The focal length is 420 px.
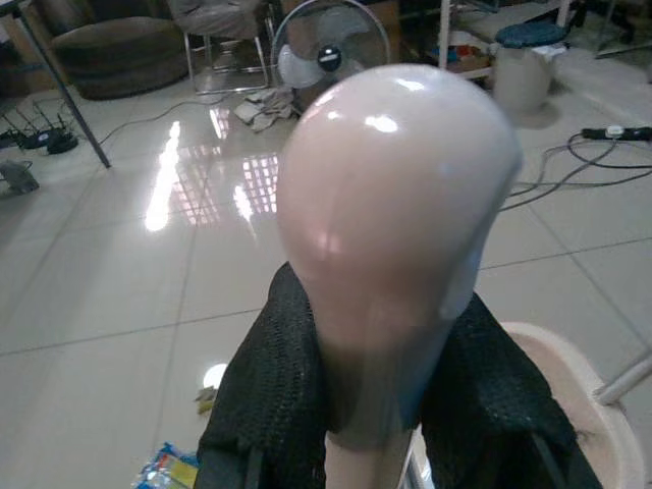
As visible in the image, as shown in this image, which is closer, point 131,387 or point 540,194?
point 131,387

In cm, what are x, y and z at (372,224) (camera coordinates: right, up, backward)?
(0.7, 0.3, -6.8)

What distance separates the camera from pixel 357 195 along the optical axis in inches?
2.67

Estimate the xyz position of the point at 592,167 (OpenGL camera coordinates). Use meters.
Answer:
(0.786, 0.234, -1.242)

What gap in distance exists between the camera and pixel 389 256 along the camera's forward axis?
0.228 feet

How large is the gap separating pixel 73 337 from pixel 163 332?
23.9 cm

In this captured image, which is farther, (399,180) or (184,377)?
(184,377)

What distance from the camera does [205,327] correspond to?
100.0 centimetres

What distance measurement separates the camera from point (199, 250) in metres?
1.214

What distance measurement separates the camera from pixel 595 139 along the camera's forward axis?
133.8 cm

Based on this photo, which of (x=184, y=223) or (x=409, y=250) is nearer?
(x=409, y=250)

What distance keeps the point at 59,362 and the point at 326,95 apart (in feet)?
3.770

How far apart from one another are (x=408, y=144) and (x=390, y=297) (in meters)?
0.026

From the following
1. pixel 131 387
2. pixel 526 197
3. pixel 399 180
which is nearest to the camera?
pixel 399 180

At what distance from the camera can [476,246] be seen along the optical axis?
0.076m

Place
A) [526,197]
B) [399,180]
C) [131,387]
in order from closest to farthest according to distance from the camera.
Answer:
[399,180]
[131,387]
[526,197]

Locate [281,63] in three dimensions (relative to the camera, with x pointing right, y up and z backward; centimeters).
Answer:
(-16.9, 62.4, -142.3)

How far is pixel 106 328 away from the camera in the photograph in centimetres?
104.0

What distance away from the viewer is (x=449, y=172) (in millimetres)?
67

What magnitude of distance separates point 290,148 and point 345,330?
0.036 metres

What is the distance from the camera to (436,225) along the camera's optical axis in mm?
69

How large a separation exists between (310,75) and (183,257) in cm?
74.4

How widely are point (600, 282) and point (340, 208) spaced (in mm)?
1074
